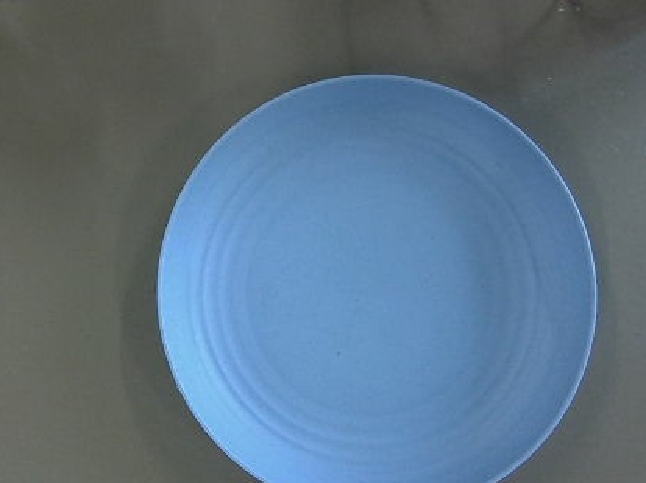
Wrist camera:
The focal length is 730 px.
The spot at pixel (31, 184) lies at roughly 39 cm from the camera.
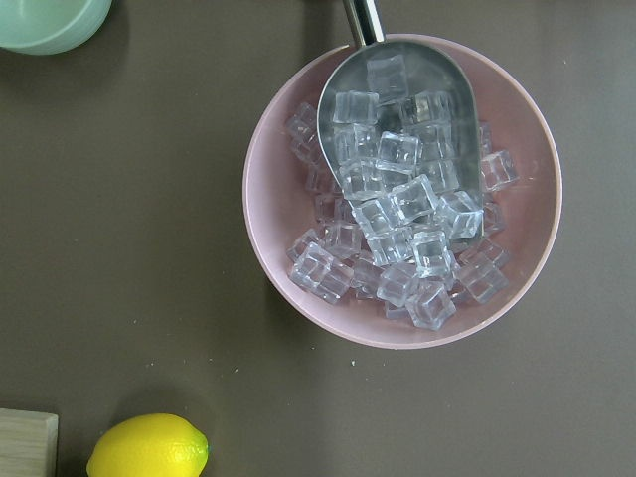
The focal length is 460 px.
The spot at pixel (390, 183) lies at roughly 30 cm from the camera.
